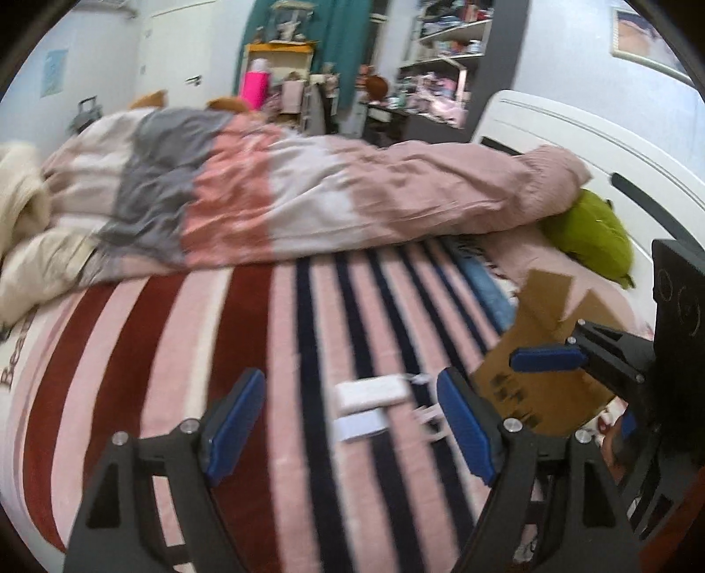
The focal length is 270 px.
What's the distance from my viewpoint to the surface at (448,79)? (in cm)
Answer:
141 cm
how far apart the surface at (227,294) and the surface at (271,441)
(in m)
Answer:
0.23 m
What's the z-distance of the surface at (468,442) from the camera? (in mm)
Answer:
77 mm
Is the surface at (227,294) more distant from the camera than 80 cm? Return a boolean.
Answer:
false
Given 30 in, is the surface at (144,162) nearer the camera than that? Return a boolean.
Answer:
true
